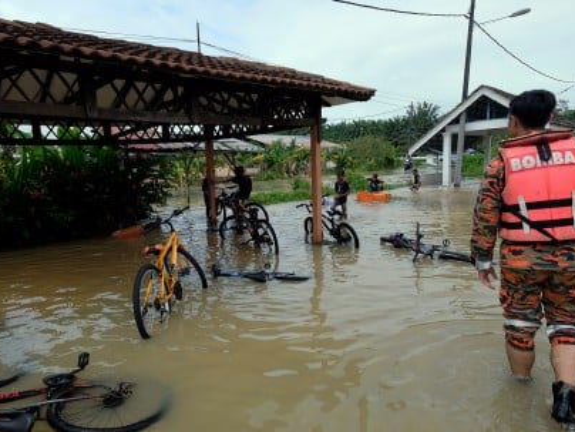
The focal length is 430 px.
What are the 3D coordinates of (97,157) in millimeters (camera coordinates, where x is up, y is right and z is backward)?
(1632, -5315, -11448)

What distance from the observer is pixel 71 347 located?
4211 mm

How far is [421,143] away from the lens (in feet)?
77.0

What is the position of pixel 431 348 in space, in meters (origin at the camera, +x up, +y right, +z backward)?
(-1.23, 1.33, -4.11)

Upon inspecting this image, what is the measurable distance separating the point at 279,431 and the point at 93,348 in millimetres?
2310

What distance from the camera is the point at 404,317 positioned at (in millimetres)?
4915

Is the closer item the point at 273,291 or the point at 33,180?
the point at 273,291

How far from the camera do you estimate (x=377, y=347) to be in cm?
415

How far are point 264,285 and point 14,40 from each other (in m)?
4.26

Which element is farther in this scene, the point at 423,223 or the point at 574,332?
the point at 423,223

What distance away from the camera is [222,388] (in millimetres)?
3403

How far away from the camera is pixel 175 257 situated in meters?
5.14

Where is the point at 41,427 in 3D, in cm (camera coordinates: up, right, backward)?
(-147, -171, -282)

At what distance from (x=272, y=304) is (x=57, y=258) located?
543 centimetres

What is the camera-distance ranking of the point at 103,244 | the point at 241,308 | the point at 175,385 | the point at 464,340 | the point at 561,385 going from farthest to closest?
the point at 103,244 > the point at 241,308 > the point at 464,340 > the point at 175,385 > the point at 561,385

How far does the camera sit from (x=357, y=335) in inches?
174

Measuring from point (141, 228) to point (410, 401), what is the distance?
9210 millimetres

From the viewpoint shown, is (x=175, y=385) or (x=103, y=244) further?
(x=103, y=244)

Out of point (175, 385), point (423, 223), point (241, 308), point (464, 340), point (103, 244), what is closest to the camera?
point (175, 385)

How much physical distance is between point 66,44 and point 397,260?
19.4ft

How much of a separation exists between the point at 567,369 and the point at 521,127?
1.56 metres

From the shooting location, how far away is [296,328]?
4.63m

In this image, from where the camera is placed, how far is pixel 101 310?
5.33 meters
